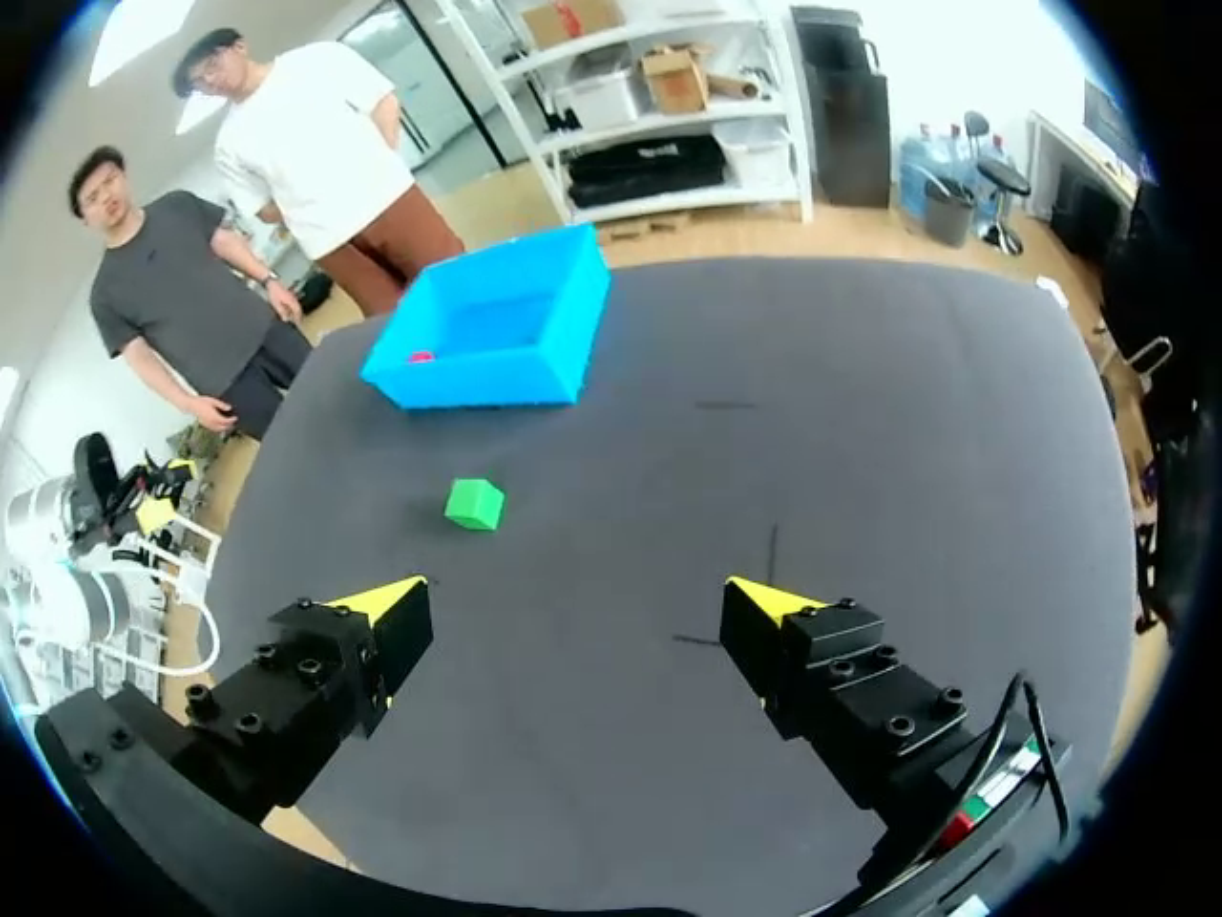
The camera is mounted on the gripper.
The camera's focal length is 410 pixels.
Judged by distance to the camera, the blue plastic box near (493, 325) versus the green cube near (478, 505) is farther.
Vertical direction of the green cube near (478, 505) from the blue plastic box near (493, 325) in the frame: down
